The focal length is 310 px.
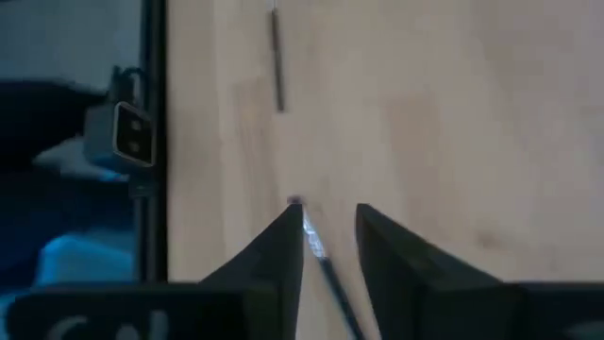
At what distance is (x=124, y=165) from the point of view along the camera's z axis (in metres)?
0.238

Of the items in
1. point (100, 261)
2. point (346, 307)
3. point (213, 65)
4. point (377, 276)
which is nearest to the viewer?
point (377, 276)

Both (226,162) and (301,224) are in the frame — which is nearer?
(301,224)

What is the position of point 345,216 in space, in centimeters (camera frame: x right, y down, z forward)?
(3.5, 3.7, 24.6)

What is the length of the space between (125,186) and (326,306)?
0.201 m

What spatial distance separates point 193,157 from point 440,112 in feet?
0.721

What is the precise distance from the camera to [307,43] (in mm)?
296

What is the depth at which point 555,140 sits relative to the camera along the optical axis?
0.247 metres

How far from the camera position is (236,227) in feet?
0.831

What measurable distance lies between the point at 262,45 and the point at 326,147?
0.124 metres

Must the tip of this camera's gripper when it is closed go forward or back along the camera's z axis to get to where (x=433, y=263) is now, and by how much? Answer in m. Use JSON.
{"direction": "back", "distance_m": 0.044}

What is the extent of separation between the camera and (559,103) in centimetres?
25.5

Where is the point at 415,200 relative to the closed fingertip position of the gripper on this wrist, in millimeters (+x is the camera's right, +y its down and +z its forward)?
(80, 6, 135)

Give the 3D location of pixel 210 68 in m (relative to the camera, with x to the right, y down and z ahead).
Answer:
(-0.089, -0.100, 0.299)

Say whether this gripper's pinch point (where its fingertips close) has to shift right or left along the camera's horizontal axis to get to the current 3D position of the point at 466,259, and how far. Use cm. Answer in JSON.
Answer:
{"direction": "right", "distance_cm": 11.3}

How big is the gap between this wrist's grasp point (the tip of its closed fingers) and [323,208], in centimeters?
14.2

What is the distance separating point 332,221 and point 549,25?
0.267m

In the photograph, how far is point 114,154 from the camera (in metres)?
0.223

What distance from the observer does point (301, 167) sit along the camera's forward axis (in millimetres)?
262

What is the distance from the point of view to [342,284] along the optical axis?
0.764 feet

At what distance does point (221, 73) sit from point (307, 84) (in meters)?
0.085

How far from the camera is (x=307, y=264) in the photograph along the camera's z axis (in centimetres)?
23.9

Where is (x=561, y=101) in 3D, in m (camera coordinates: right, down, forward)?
(0.219, -0.058, 0.255)

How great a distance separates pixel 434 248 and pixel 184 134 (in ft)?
0.845

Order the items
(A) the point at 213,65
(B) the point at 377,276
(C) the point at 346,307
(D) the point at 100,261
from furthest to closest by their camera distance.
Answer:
(A) the point at 213,65, (D) the point at 100,261, (C) the point at 346,307, (B) the point at 377,276

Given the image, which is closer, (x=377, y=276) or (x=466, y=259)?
(x=377, y=276)
